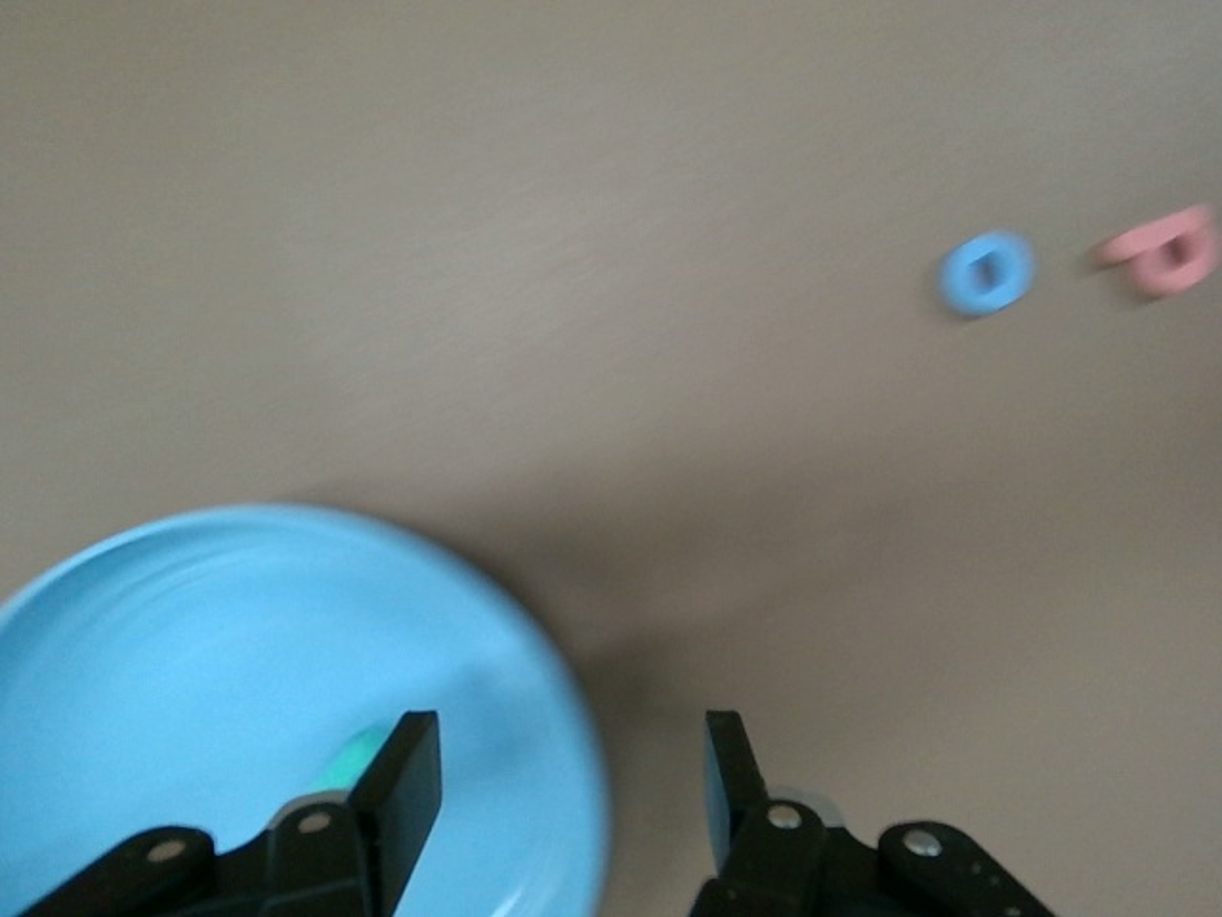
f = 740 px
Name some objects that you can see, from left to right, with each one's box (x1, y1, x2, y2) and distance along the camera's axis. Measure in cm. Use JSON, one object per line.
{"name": "blue plate", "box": [0, 506, 609, 917], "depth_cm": 23.0}
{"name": "blue letter o", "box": [941, 231, 1035, 317], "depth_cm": 24.1}
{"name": "pink letter", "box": [1098, 204, 1218, 298], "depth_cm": 24.9}

